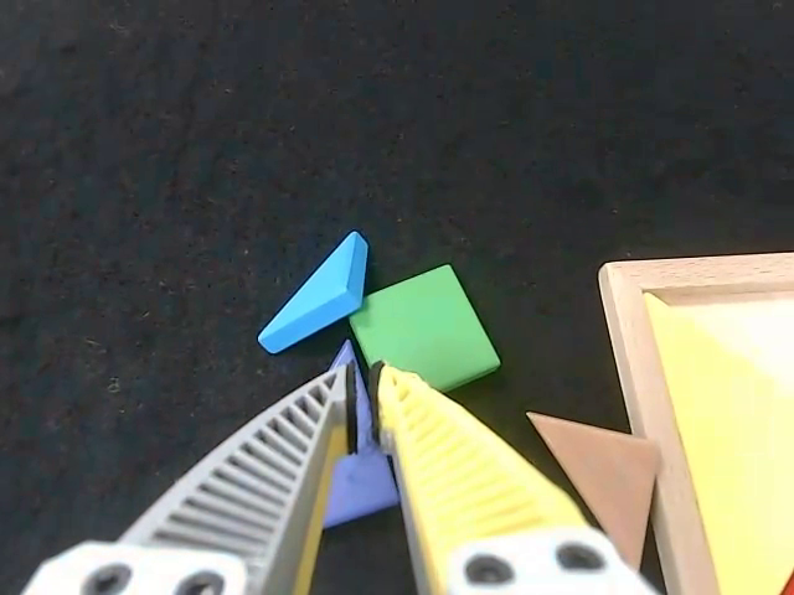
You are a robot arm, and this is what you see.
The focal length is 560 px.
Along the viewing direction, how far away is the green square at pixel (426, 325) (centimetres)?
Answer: 16.8 centimetres
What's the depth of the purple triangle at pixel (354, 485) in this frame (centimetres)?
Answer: 14.9 centimetres
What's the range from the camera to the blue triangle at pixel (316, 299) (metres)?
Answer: 0.165 metres
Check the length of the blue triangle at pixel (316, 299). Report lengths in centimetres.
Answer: 3.9 centimetres
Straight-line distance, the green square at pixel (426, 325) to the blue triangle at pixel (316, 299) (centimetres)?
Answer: 3.3 centimetres
